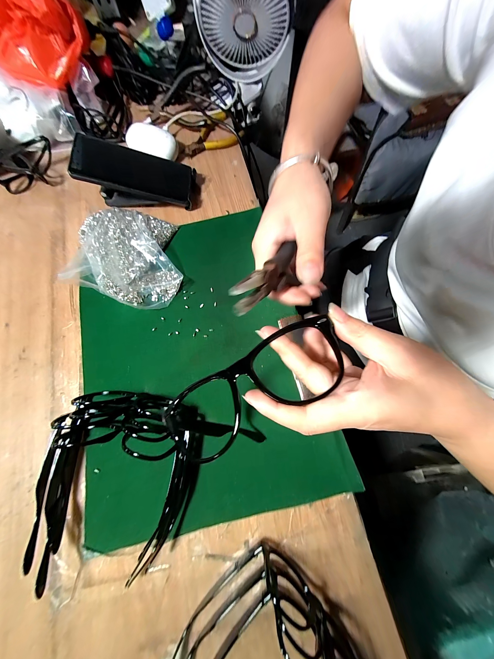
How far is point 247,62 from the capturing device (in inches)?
16.59

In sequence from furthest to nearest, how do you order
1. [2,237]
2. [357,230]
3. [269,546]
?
[357,230]
[2,237]
[269,546]

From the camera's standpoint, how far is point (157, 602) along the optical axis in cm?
23.0

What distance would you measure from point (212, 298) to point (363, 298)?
230mm

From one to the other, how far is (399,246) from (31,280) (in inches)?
20.26

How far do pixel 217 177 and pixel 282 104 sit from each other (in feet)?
3.741

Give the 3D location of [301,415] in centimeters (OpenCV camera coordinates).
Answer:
(3.2, 5.0, 12.3)

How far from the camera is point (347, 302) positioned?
0.335 metres

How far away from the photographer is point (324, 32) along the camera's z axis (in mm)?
199

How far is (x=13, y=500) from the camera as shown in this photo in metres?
0.261

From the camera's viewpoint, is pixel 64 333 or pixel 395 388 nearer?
pixel 395 388

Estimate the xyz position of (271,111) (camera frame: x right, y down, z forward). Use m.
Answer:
(0.125, -1.110, 1.067)

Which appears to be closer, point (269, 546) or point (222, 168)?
point (269, 546)

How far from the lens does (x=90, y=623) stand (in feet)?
0.746

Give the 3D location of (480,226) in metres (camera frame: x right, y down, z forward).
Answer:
(0.172, -0.076, 0.154)

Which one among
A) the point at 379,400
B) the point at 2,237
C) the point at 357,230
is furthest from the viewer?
the point at 357,230

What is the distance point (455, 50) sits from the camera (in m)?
0.156

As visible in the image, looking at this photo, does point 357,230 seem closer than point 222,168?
No

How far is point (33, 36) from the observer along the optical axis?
32.9cm

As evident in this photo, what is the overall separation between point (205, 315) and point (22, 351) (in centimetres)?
27.2

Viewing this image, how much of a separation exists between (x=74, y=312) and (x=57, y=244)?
0.138 m

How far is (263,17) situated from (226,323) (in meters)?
0.509

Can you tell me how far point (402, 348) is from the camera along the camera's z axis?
126 mm
